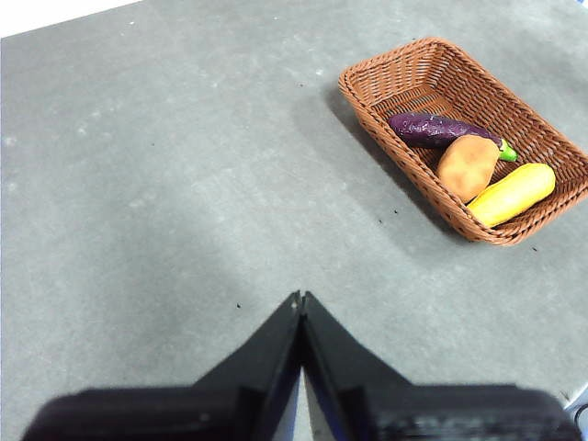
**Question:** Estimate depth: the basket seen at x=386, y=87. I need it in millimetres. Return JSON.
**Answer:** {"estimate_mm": 591}

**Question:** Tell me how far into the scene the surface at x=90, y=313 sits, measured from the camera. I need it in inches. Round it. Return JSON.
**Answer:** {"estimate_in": 16}

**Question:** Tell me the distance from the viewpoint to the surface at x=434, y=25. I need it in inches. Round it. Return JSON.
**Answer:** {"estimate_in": 28}

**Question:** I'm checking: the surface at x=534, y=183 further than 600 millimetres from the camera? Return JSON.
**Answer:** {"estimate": false}

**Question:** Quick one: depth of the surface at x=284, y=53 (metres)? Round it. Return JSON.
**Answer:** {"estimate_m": 0.65}

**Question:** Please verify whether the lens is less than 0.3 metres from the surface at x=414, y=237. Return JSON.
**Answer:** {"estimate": false}

